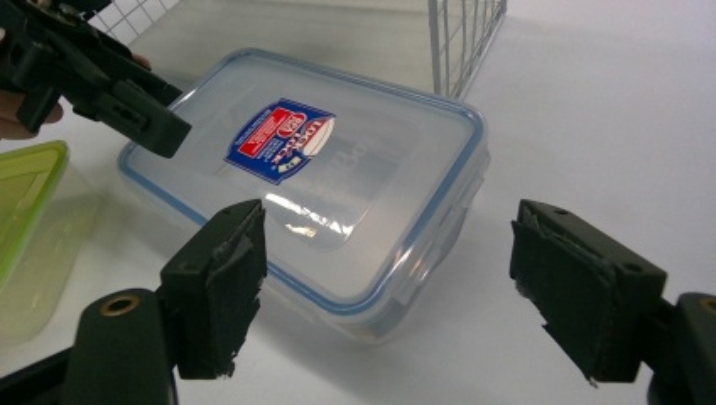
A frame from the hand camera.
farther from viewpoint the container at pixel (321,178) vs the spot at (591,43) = The spot at (591,43)
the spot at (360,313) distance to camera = 142 millimetres
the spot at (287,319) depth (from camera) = 216 millimetres
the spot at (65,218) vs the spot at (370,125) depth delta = 115 millimetres
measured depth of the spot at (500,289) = 199 millimetres
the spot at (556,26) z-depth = 304 millimetres
